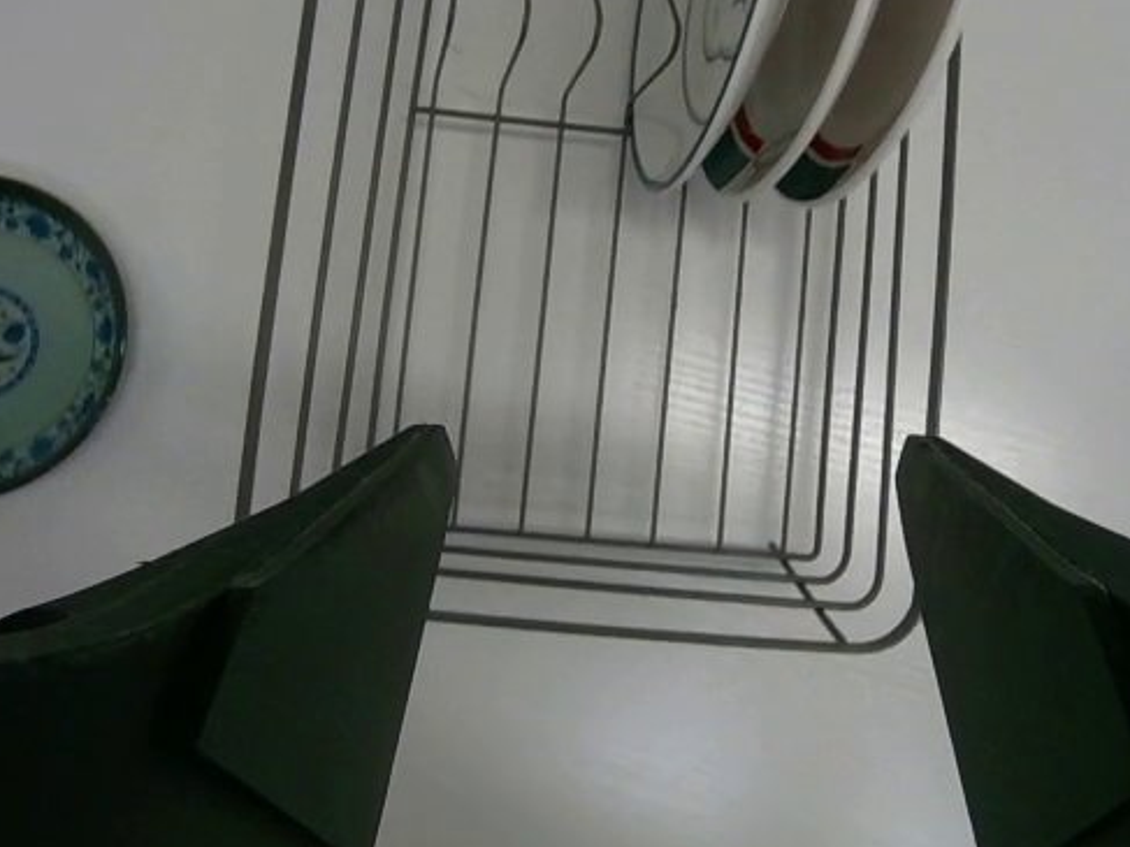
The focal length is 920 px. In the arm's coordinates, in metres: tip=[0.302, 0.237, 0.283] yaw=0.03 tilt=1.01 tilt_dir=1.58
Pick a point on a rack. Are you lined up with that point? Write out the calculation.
Rack: at (664, 379)
Where the gripper would land if it went straight down: (651, 462)
Error right in the picture ≈ 0.006 m
Error up in the picture ≈ 0.040 m
Picture right, in the arm's axes = (cos(yaw), sin(yaw)) = (cos(0.03), sin(0.03)) = (1.000, 0.030)
Picture up, in the arm's axes = (-sin(yaw), cos(yaw)) = (-0.030, 1.000)
Move = error right · picture right + error up · picture up = 0.006 · (1.000, 0.030) + 0.040 · (-0.030, 1.000) = (0.005, 0.040) m
Goal = tip + move = (0.302, 0.237) + (0.005, 0.040) = (0.307, 0.277) m
Length of the move = √(0.005² + 0.040²) = 0.040 m
Lined up (within 0.02 m)? 0.040 ≥ 0.02, so no
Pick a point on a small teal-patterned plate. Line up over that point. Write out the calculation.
Small teal-patterned plate: at (26, 300)
Where the gripper would land if it went straight down: (651, 462)
Error right in the picture ≈ -0.294 m
Error up in the picture ≈ 0.077 m
Picture right, in the arm's axes = (cos(yaw), sin(yaw)) = (cos(0.03), sin(0.03)) = (1.000, 0.030)
Picture up, in the arm's axes = (-sin(yaw), cos(yaw)) = (-0.030, 1.000)
Move = error right · picture right + error up · picture up = -0.294 · (1.000, 0.030) + 0.077 · (-0.030, 1.000) = (-0.296, 0.068) m
Goal = tip + move = (0.302, 0.237) + (-0.296, 0.068) = (0.006, 0.305) m
Length of the move = √((-0.296)² + 0.068²) = 0.304 m
Lined up before moving (within 0.02 m)? 0.304 ≥ 0.02, so no
